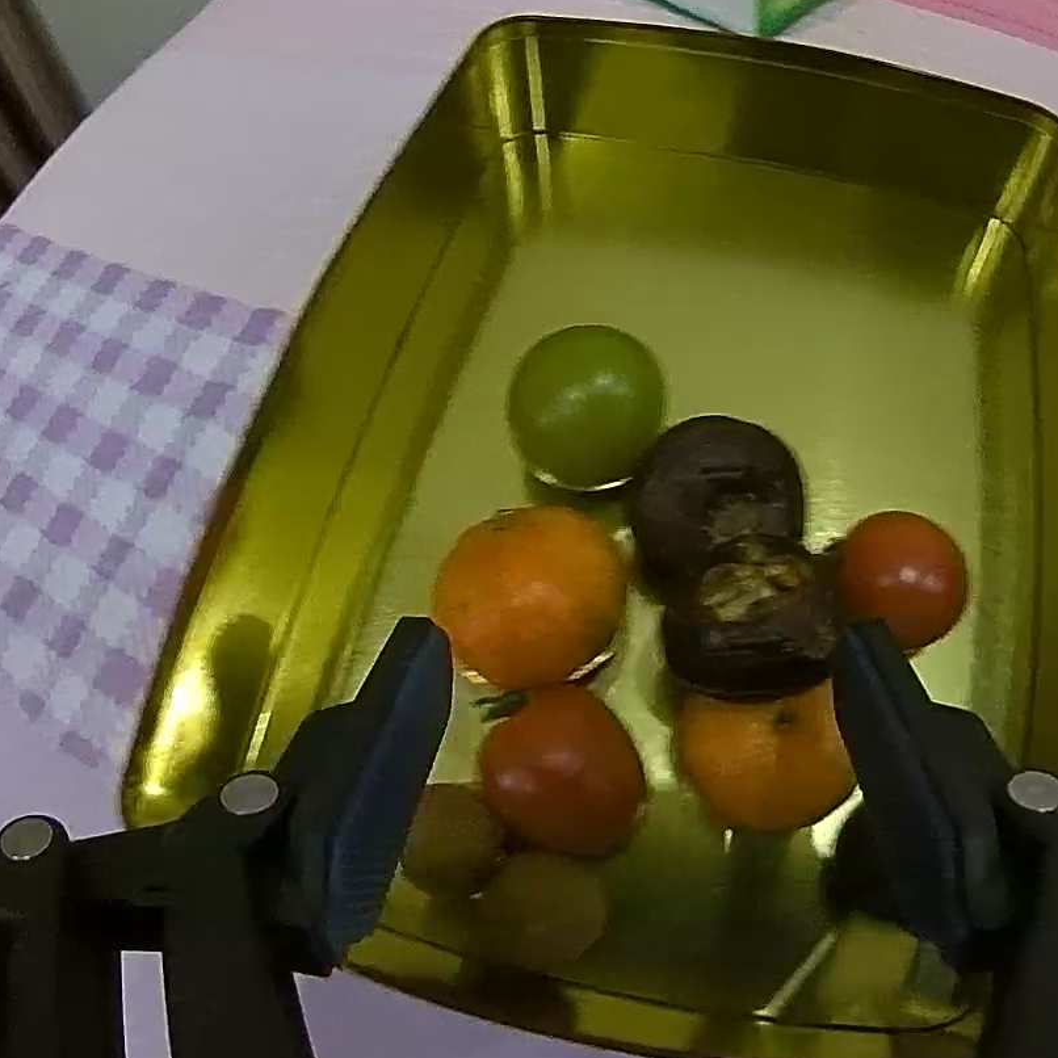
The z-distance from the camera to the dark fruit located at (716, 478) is 0.17 m.
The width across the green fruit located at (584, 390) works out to 0.03 m.
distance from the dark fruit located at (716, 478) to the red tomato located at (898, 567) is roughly 0.04 m
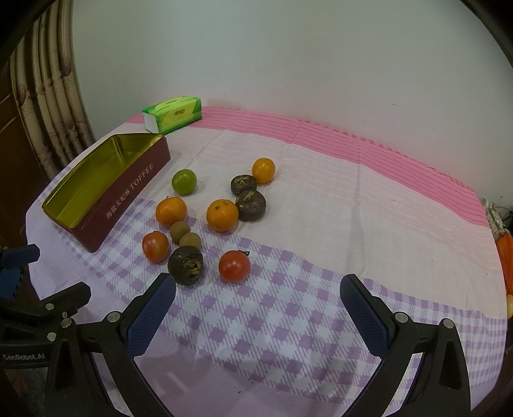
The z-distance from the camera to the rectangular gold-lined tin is 0.28 m.
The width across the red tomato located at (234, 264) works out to 0.03 m.
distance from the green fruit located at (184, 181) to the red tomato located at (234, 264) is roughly 0.14 m
